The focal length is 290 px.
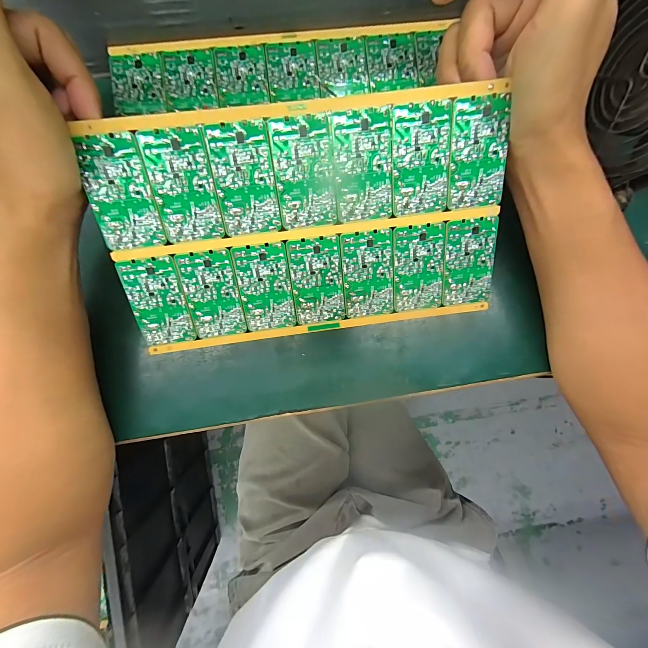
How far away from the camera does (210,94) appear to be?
8.41 inches

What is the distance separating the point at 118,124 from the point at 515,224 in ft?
0.896

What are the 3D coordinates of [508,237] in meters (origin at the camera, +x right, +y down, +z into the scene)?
(0.147, -0.069, 0.230)

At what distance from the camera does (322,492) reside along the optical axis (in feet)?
1.256

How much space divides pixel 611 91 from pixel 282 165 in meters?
0.237

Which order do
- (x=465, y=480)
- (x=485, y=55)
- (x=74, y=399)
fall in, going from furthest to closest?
(x=465, y=480) → (x=74, y=399) → (x=485, y=55)

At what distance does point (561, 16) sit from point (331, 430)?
0.387 meters

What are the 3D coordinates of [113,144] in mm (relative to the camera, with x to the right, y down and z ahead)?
(-122, -103, 167)

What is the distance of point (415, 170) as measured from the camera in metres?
0.187

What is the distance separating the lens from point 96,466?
0.686 feet

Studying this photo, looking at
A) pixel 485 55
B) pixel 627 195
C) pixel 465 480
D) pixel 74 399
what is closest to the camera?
pixel 485 55

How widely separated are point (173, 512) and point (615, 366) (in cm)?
90.7

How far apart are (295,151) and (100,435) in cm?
24.2

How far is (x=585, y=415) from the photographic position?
22.8 cm

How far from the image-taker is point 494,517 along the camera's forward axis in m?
1.042

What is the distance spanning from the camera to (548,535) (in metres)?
1.035

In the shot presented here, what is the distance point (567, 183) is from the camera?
0.180 m

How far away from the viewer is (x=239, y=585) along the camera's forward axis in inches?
14.31

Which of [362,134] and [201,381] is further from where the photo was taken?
[201,381]

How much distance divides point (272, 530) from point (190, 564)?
2.005ft

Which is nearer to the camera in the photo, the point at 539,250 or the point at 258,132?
the point at 258,132

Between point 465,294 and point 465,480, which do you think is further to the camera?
point 465,480

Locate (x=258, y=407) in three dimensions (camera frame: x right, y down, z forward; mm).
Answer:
(-53, 67, 235)
